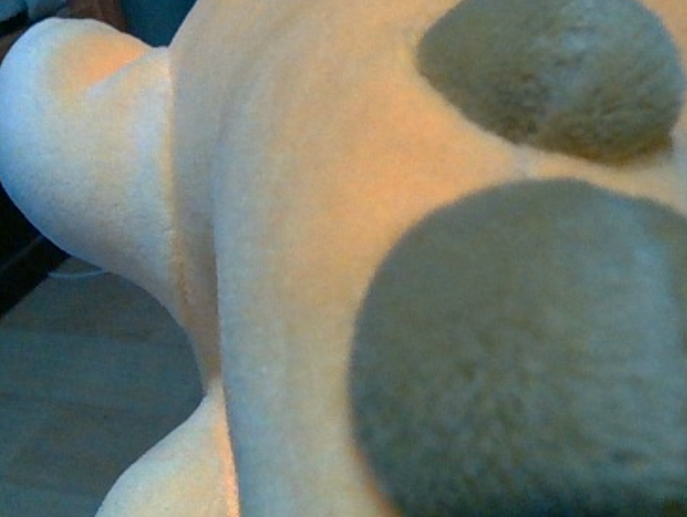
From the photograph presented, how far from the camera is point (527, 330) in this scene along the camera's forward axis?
0.084 m

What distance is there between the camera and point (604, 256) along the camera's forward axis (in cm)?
8.7

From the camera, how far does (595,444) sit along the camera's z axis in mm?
78

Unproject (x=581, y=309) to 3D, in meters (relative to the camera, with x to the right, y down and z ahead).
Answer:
(0.026, 0.006, 0.083)

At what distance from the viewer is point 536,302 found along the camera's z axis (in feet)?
0.283

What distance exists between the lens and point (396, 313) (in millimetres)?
94

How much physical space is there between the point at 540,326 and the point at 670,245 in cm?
2.1

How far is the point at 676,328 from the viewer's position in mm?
84

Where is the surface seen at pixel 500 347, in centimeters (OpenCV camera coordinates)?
(1.8, 1.0, 8.6)

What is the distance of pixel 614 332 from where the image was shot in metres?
0.082

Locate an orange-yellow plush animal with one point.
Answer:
[498, 211]

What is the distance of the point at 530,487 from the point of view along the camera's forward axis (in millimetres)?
80
